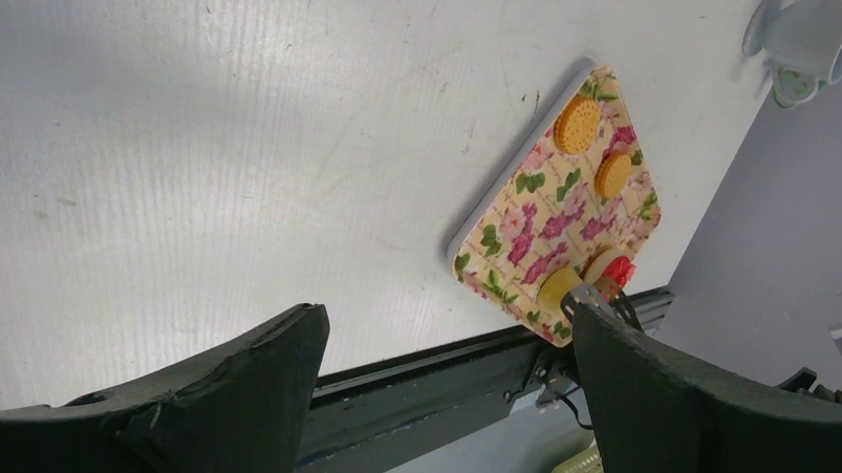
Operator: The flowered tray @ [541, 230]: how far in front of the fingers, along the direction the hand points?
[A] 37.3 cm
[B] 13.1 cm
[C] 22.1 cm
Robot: C
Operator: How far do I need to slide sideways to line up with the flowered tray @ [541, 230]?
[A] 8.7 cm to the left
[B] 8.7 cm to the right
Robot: B
